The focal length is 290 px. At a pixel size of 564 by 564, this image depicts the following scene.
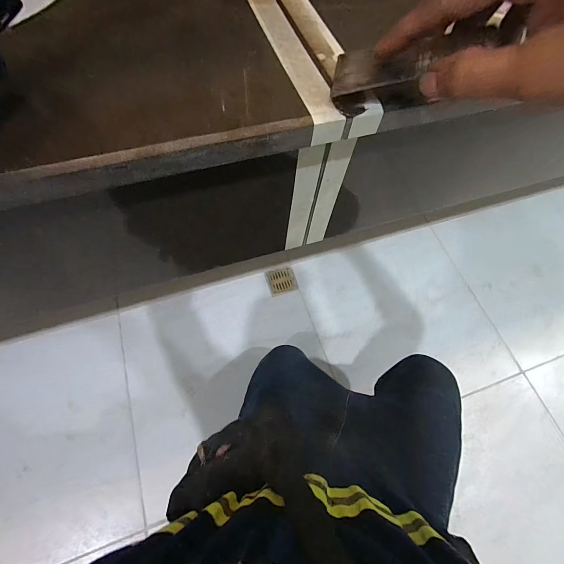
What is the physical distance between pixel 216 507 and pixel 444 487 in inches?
16.34

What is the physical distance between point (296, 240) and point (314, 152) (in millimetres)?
140

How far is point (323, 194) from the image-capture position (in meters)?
0.305

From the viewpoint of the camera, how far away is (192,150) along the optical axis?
0.609ft

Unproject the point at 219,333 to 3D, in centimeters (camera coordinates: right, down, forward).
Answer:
(-20.2, 16.6, 92.1)

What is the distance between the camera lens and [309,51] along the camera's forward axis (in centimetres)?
22.9

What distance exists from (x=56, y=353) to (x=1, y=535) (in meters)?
0.435

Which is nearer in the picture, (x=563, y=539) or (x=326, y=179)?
(x=326, y=179)

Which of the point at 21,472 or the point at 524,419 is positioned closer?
the point at 21,472

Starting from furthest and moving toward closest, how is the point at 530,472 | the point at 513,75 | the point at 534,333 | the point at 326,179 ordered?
1. the point at 534,333
2. the point at 530,472
3. the point at 326,179
4. the point at 513,75

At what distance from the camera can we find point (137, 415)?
82.8 cm

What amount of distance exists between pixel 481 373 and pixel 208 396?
2.869 ft

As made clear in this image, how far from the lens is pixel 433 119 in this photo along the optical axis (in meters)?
0.230

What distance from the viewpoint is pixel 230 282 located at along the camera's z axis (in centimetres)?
100.1

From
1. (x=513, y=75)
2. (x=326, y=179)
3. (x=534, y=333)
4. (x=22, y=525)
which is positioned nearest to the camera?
(x=513, y=75)

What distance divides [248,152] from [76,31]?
0.688 ft

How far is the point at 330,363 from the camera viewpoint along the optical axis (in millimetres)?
922

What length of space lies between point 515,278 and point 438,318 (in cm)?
37.4

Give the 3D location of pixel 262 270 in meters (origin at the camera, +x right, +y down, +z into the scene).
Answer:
(-0.071, -0.041, 1.054)

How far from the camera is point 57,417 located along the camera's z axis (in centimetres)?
82.4

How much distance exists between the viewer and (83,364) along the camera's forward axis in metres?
0.875

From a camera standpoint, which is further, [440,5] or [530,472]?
[530,472]

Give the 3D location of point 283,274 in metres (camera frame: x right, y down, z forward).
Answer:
(0.005, -0.028, 1.050)
